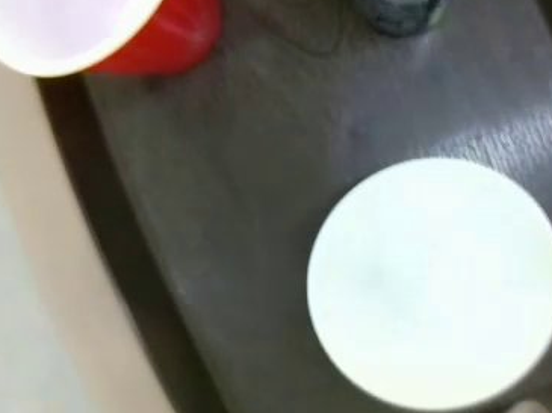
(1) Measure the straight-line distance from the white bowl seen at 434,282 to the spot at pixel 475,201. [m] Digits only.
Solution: 0.039
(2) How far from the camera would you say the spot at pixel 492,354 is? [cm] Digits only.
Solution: 22.3
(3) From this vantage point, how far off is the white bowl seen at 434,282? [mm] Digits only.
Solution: 228
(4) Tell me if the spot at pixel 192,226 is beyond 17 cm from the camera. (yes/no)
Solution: yes
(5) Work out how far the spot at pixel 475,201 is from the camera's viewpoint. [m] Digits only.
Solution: 0.221
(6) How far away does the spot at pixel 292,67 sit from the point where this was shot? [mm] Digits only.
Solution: 286
